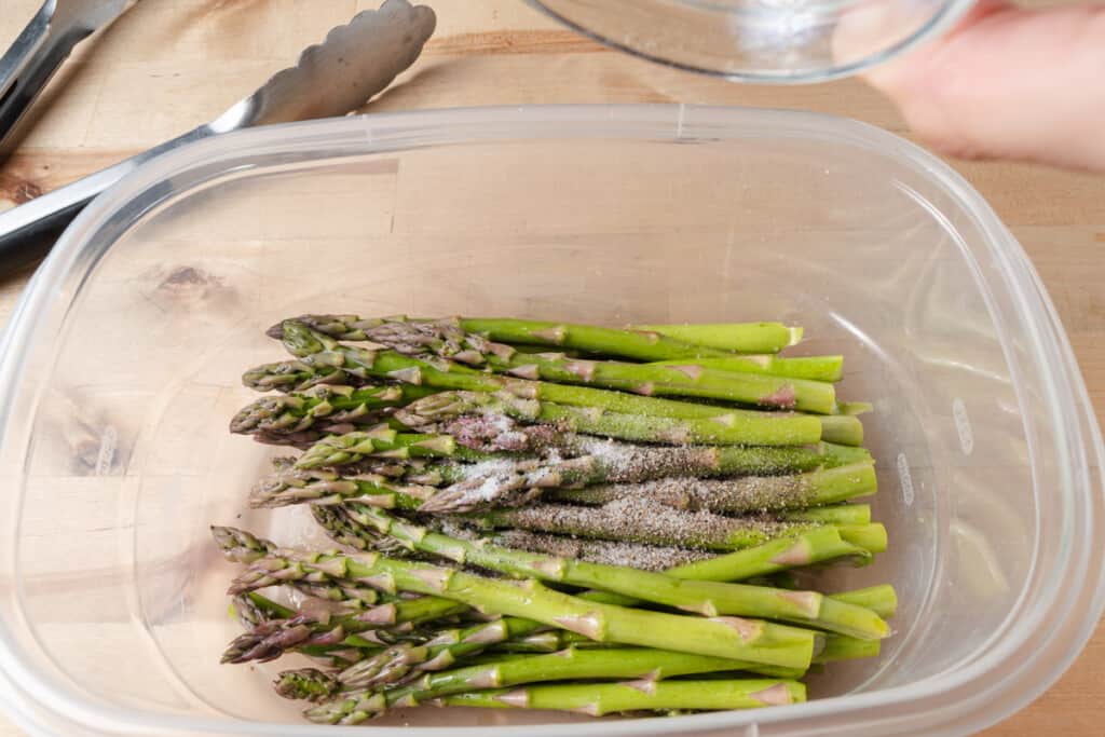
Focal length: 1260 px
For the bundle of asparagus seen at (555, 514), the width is 111mm.
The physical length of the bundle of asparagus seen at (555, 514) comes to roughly 195mm.
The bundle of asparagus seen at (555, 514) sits 365mm from the camera.
